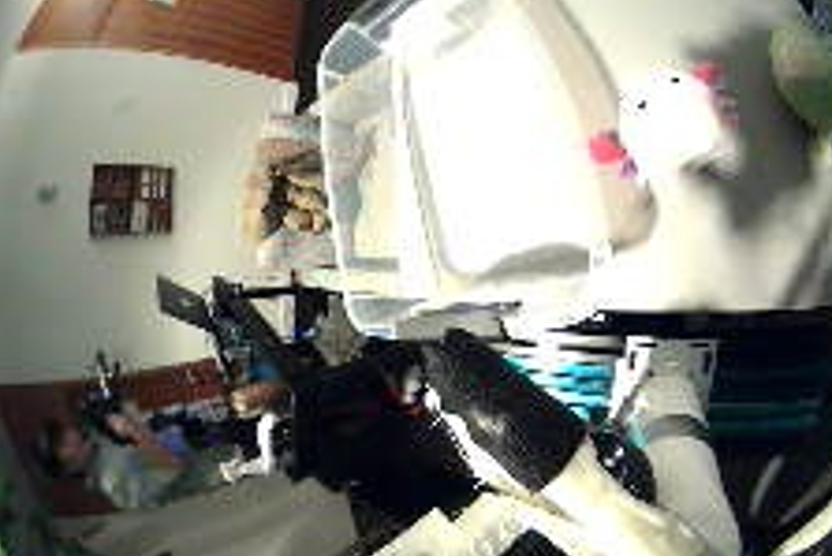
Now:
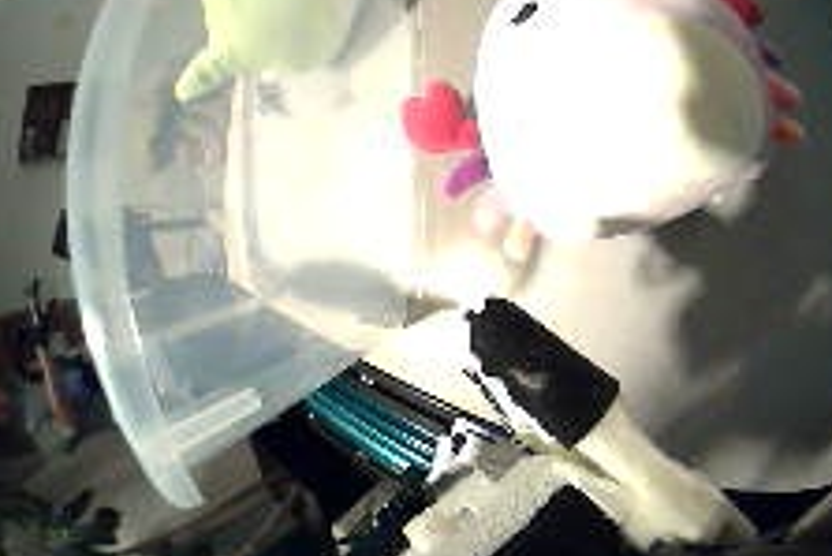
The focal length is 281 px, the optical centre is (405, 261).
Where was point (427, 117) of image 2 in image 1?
[604, 145]
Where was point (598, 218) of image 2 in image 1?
[683, 164]
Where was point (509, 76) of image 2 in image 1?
[643, 124]
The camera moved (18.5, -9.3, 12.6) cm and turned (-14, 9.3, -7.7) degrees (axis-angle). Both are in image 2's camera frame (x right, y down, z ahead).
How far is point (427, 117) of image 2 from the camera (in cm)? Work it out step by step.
Same point in image 1: (604, 145)
Lens distortion: too large to triangulate
Depth by eye: about 12.5 cm
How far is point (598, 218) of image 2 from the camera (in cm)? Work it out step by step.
Same point in image 1: (683, 164)
Lens distortion: too large to triangulate
Depth by eye: about 7.8 cm
